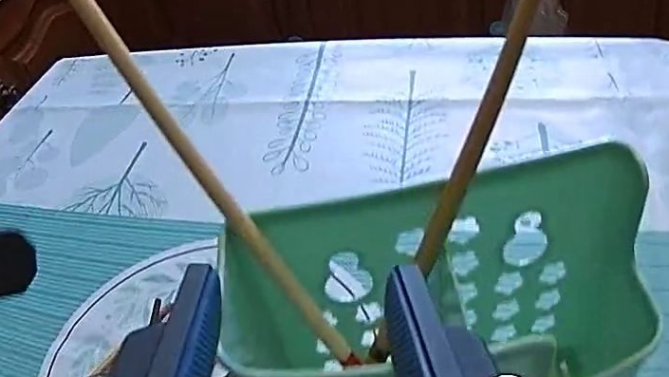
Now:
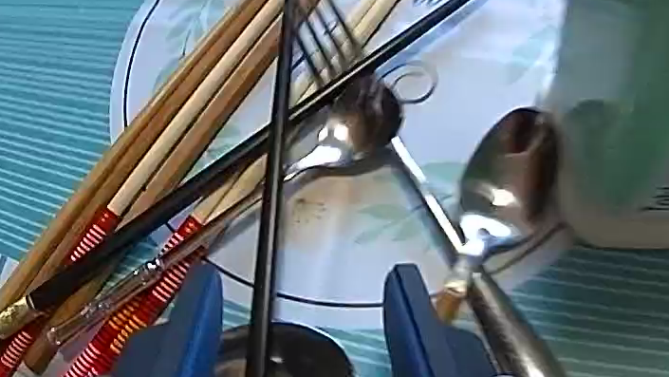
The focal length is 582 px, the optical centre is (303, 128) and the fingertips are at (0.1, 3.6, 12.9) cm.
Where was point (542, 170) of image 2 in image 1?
out of view
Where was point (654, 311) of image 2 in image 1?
out of view
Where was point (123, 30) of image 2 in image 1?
[42, 355]
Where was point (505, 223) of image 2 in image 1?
out of view
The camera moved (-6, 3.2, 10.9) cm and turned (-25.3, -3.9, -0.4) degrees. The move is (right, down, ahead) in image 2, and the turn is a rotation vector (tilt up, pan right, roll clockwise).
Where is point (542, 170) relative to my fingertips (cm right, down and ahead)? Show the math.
Match in image 1: out of view, so can't triangulate
Depth ≈ 16.9 cm
Right of the camera ≈ 7.4 cm
Down from the camera ≈ 1.3 cm
Offset = (right, down, depth) - fingertips = (7.4, 1.3, 16.9) - (0.1, 3.6, 12.9) = (7.3, -2.3, 4.0) cm
Between the fingers? no
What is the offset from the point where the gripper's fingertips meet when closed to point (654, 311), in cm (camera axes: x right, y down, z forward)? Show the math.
Match in image 1: out of view, so can't triangulate
Depth ≈ 14.6 cm
Right of the camera ≈ 10.6 cm
Down from the camera ≈ 5.5 cm
Offset = (right, down, depth) - fingertips = (10.6, 5.5, 14.6) - (0.1, 3.6, 12.9) = (10.5, 1.9, 1.7) cm
Between the fingers? no
